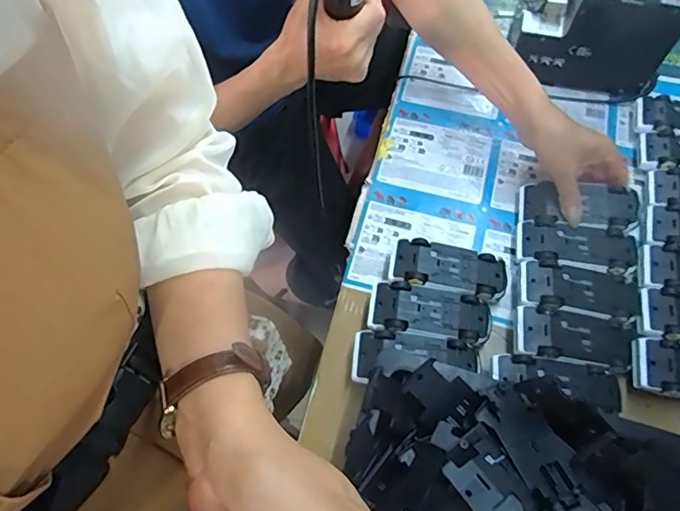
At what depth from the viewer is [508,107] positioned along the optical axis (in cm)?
58.8

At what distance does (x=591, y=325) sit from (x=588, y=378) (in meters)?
0.06

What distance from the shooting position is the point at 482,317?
1.773 feet

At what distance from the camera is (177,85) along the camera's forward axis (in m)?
0.29

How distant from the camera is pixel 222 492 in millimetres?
218

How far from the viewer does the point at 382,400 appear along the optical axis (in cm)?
43.6

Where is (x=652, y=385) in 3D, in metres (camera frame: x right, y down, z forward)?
(0.302, 0.126, 0.491)

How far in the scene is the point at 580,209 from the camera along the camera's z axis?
1.887 feet

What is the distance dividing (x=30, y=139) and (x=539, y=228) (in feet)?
1.73

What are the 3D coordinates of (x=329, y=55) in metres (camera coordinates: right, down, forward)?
(-0.011, -0.195, 0.495)

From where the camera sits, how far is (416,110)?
69.6 centimetres

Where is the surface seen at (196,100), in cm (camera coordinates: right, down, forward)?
(-8.5, -9.2, 30.2)

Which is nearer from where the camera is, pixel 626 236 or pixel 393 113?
pixel 626 236

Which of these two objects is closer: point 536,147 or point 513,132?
point 536,147

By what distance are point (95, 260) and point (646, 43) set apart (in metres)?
0.67

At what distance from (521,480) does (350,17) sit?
43.5cm

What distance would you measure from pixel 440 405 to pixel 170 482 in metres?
0.22

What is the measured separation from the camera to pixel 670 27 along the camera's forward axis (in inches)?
23.27

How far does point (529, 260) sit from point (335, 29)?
0.32 metres

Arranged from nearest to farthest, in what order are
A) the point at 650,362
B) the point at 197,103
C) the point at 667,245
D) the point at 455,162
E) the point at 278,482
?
the point at 278,482 → the point at 197,103 → the point at 650,362 → the point at 667,245 → the point at 455,162

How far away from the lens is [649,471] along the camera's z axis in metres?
0.39

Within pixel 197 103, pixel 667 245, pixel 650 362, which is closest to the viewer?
pixel 197 103

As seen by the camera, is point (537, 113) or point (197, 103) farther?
point (537, 113)
